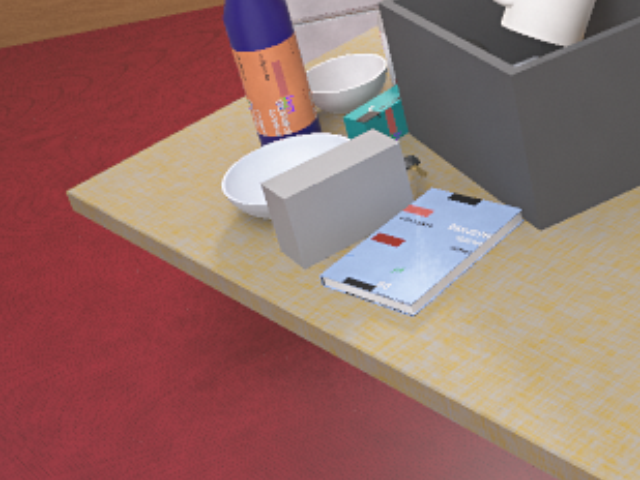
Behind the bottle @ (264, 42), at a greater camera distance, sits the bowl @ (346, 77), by 21.4 centimetres.
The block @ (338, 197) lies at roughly 117.6 centimetres from the camera.
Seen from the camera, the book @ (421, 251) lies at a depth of 113.6 centimetres.
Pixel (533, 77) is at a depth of 106.3 centimetres.
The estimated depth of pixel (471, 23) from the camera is 134.8 centimetres.
